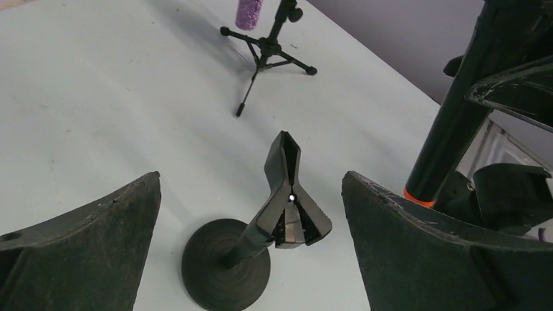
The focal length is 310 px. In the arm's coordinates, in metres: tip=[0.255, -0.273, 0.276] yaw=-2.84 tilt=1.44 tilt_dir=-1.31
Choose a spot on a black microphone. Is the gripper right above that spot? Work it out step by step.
Black microphone: at (514, 22)
Going straight down, the gripper lands at: (197, 270)
Offset right in the picture ≈ 0.175 m
Offset up in the picture ≈ 0.115 m
Picture right, in the arm's axes = (cos(yaw), sin(yaw)) = (cos(-2.84), sin(-2.84)) = (-0.955, -0.297)
Picture up, in the arm's axes = (-sin(yaw), cos(yaw)) = (0.297, -0.955)
Move = offset right * picture right + offset up * picture up = 0.175 * (-0.955, -0.297) + 0.115 * (0.297, -0.955) = (-0.133, -0.162) m
Target = tip + move = (0.255, -0.273) + (-0.133, -0.162) = (0.122, -0.435) m
Length of the move = sqrt((-0.133)^2 + (-0.162)^2) = 0.210 m
Lined up (within 0.02 m)? 0.210 >= 0.02, so no
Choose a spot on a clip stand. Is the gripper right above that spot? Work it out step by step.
Clip stand: at (225, 268)
Going straight down, the gripper lands at: (197, 270)
Offset right in the picture ≈ 0.034 m
Offset up in the picture ≈ 0.003 m
Picture right, in the arm's axes = (cos(yaw), sin(yaw)) = (cos(-2.84), sin(-2.84)) = (-0.955, -0.297)
Picture up, in the arm's axes = (-sin(yaw), cos(yaw)) = (0.297, -0.955)
Move = offset right * picture right + offset up * picture up = 0.034 * (-0.955, -0.297) + 0.003 * (0.297, -0.955) = (-0.032, -0.013) m
Target = tip + move = (0.255, -0.273) + (-0.032, -0.013) = (0.223, -0.286) m
Length of the move = sqrt((-0.032)^2 + (-0.013)^2) = 0.035 m
Lined up (within 0.02 m)? 0.035 >= 0.02, so no
